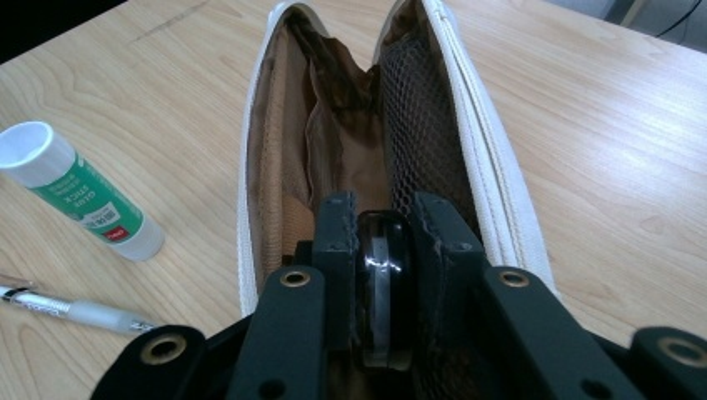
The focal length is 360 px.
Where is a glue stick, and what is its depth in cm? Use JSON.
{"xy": [42, 162], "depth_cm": 14.7}
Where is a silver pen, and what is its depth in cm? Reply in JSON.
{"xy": [82, 312], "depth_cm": 19.7}
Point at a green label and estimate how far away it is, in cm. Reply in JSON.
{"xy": [82, 195], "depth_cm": 16.7}
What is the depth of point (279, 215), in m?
0.103
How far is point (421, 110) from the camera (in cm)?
15.8
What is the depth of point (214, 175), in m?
0.253
